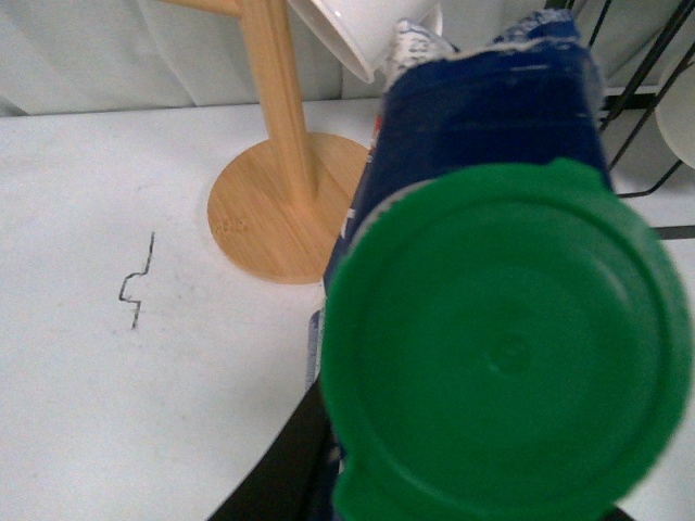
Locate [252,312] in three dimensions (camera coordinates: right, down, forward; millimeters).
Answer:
(-57, 27, 261)

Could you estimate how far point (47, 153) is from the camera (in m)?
0.343

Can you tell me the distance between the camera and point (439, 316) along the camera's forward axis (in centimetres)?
6.0

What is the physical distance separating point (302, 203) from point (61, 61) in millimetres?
204

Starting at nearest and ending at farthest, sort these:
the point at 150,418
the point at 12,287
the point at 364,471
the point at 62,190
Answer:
the point at 364,471 < the point at 150,418 < the point at 12,287 < the point at 62,190

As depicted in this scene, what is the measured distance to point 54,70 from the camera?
0.312 metres

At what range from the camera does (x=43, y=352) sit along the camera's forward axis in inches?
9.94

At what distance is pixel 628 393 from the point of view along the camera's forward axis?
0.056m

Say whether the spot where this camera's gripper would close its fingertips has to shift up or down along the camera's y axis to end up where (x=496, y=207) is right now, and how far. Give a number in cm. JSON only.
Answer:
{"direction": "up", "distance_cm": 2.9}

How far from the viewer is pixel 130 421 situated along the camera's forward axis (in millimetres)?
229

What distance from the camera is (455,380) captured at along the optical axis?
0.199 feet

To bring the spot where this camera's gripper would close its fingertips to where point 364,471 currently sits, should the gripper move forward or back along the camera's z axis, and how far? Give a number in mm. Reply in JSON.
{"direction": "back", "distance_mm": 41}

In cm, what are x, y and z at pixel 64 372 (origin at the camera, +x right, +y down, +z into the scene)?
(-16.1, 6.0, 24.5)

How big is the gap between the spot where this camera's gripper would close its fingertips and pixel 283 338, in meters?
0.158

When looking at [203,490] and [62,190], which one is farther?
[62,190]

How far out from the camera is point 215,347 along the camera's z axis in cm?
25.0

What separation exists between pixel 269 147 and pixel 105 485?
0.747ft

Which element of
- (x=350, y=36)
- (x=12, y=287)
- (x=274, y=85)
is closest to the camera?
(x=350, y=36)

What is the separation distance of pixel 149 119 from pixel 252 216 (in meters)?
0.155

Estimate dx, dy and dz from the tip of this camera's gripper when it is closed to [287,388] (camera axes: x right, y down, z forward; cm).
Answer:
(-4.2, 4.4, 13.4)

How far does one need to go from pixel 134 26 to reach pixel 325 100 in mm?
146

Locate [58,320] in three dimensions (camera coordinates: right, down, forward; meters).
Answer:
(-0.177, 0.033, 0.263)

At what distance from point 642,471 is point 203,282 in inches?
9.99

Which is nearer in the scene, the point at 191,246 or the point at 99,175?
the point at 191,246

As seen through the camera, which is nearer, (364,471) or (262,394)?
(364,471)

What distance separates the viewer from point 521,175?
0.188ft

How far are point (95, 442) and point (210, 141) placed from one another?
0.739 feet
